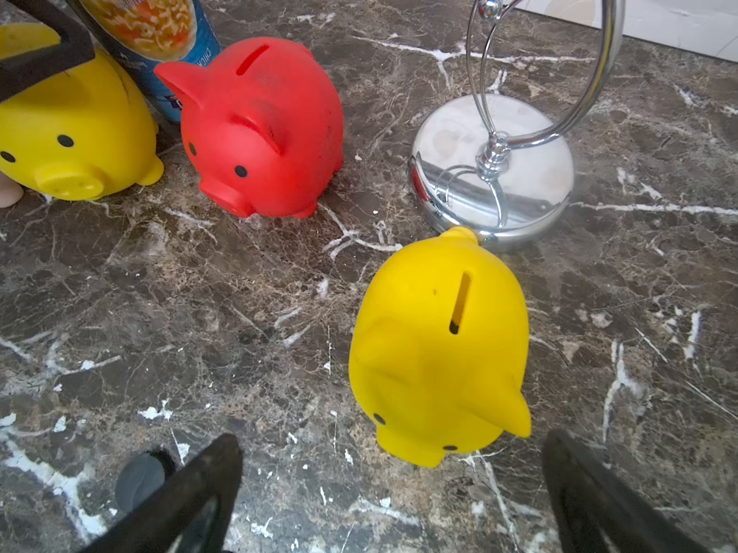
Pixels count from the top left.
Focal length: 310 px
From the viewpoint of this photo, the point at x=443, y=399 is 13.5 centimetres away.
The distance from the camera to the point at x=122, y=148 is 24.6 centimetres.
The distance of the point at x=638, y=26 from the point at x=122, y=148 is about 53.6 centimetres.
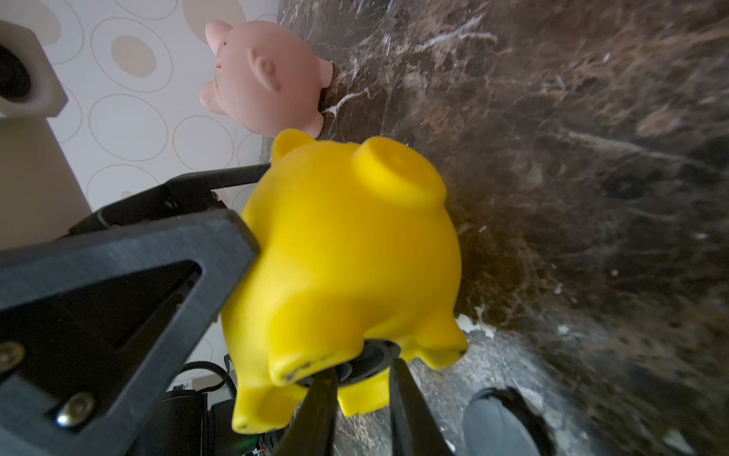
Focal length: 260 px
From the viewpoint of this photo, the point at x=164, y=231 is 6.8 centimetres away.
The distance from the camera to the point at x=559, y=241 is 9.6 centimetres.
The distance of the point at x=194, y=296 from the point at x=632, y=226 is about 13.6 centimetres.
